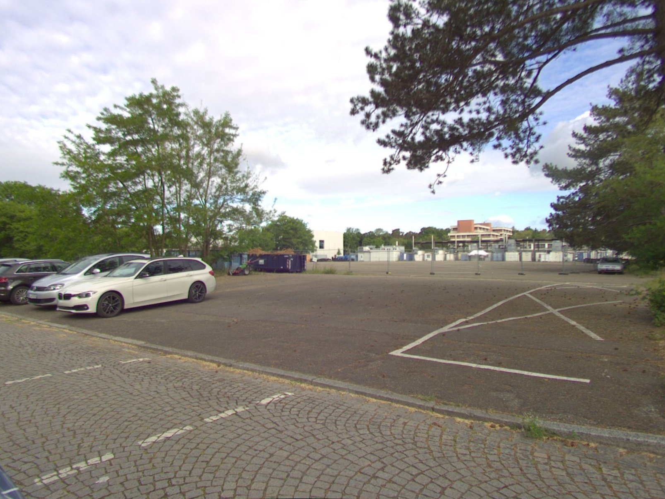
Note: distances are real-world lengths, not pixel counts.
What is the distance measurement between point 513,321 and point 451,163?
17.1 ft

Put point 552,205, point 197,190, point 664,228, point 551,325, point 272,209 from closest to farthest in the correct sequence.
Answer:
1. point 551,325
2. point 197,190
3. point 272,209
4. point 664,228
5. point 552,205

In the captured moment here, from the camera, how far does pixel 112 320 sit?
32.5ft

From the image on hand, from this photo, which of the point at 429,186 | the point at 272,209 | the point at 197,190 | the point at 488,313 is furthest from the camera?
the point at 272,209

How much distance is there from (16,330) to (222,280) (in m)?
13.8

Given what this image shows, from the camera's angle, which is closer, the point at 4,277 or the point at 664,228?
the point at 4,277

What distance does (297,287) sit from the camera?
670 inches

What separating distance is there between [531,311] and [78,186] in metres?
22.3

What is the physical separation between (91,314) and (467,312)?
30.4ft

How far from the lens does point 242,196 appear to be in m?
25.8

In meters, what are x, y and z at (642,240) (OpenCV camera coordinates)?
(23.61, -0.65, 33.39)

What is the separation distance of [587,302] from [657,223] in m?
31.9

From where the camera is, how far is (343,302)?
12240mm

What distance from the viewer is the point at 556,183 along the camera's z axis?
4468 centimetres

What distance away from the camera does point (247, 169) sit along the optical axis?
2789 cm

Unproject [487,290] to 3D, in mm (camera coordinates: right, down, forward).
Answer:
(5259, 1373, 14535)

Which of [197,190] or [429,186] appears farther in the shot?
[197,190]

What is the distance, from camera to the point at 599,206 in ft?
119

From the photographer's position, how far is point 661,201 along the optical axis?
35.3 metres

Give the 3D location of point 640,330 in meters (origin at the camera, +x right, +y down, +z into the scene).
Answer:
(5.34, 1.36, 7.60)

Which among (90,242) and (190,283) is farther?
(90,242)

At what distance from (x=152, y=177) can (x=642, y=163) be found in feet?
111

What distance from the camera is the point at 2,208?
6933 centimetres
